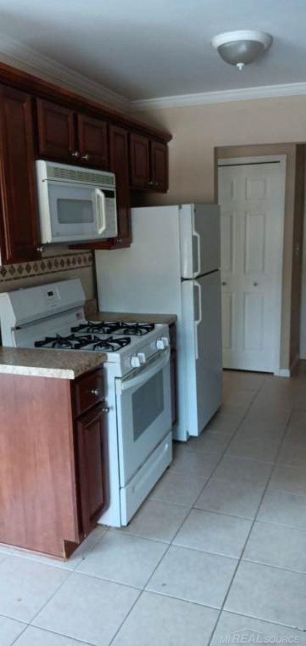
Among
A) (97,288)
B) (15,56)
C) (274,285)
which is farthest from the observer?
(274,285)

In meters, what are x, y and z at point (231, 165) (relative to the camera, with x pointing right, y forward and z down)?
(0.72, 4.73, -1.45)

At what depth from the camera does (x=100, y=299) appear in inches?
140

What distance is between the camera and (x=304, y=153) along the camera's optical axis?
4.82m

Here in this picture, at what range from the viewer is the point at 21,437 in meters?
2.27

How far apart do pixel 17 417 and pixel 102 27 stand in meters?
1.84

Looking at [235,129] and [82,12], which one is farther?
[235,129]

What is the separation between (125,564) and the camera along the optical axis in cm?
229

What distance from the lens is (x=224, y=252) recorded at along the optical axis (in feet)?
16.3

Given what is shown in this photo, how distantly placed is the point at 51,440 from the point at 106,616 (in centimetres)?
72

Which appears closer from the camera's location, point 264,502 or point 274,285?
point 264,502

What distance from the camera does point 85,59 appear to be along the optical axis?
2861 mm

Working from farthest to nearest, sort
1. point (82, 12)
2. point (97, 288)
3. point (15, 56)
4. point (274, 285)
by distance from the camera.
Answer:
point (274, 285)
point (97, 288)
point (15, 56)
point (82, 12)

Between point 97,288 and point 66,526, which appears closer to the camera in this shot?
point 66,526

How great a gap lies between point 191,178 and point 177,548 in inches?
103

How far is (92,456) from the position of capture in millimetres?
2338

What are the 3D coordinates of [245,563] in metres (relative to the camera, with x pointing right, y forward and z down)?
(0.41, 2.27, 1.06)

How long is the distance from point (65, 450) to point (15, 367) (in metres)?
0.42

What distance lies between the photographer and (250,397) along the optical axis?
4.33 meters

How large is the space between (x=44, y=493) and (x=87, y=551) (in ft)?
1.22

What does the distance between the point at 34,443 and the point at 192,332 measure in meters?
1.38

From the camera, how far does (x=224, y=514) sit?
8.70 feet

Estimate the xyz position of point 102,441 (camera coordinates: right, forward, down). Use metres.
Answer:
(-0.24, 2.43, 0.56)
